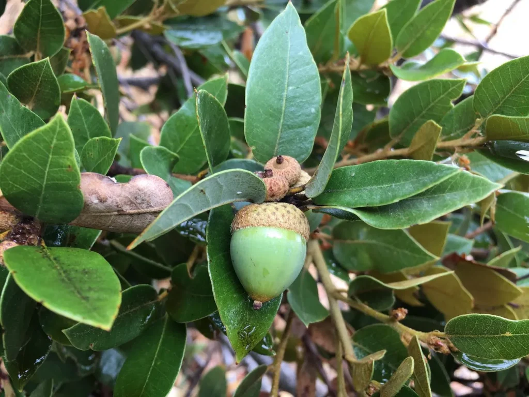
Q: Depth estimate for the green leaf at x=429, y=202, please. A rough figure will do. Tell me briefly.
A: The distance from the camera to the green leaf at x=429, y=202 is 0.12 metres.
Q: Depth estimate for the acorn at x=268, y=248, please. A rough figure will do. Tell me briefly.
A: The distance from the camera to the acorn at x=268, y=248 is 0.13 metres.
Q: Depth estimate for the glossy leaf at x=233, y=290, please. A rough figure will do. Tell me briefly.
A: The distance from the camera to the glossy leaf at x=233, y=290 is 0.13 metres.
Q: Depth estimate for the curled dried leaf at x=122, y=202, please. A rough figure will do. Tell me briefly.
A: The distance from the camera to the curled dried leaf at x=122, y=202 is 0.12 metres.
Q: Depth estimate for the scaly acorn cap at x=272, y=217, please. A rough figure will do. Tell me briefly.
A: The distance from the camera to the scaly acorn cap at x=272, y=217 is 0.13 metres.
